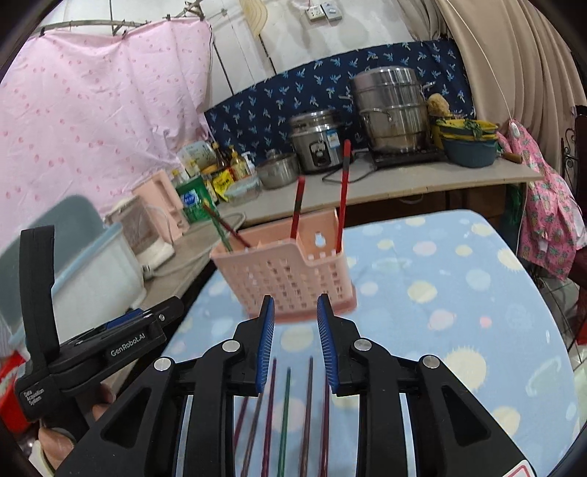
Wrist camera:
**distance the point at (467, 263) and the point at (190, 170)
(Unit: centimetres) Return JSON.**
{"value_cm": 120.6}

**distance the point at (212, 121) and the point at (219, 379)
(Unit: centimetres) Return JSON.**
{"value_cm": 139.8}

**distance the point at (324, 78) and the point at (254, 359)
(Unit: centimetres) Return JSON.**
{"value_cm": 118.0}

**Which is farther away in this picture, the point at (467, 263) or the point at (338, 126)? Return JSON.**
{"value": "point at (338, 126)"}

